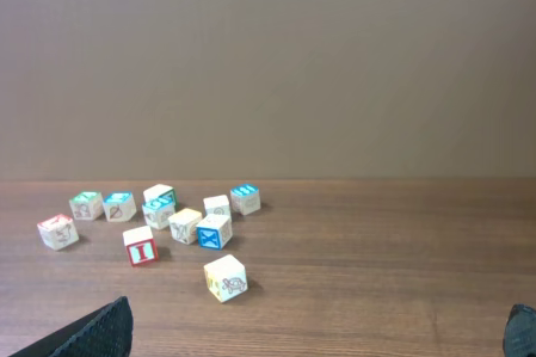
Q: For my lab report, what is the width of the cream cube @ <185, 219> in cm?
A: About 3.6cm
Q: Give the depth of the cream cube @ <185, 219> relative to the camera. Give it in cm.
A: About 47.2cm
